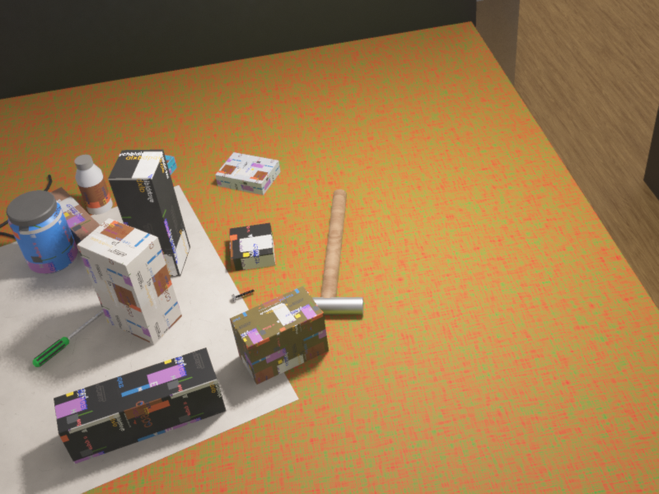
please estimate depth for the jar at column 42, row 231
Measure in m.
It's about 1.33 m away.
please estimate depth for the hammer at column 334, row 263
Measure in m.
It's about 1.32 m away.
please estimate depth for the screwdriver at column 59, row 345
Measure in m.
It's about 1.25 m away.
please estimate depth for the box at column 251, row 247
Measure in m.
It's about 1.36 m away.
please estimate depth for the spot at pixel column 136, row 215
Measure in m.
It's about 1.28 m away.
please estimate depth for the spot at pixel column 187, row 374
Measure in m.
It's about 1.11 m away.
